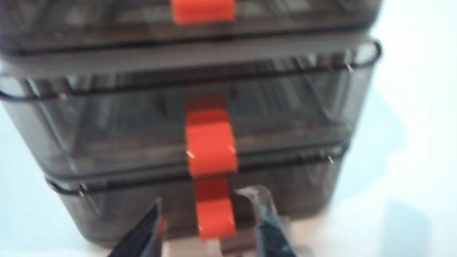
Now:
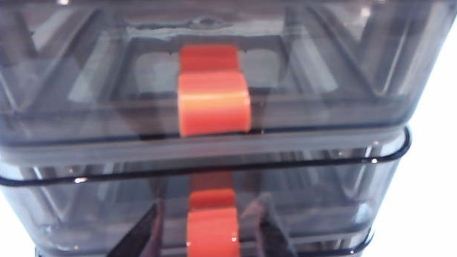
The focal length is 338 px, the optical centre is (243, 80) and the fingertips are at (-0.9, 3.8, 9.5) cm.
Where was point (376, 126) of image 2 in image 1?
[347, 30]
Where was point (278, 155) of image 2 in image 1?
[263, 64]
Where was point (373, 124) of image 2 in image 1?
[344, 27]
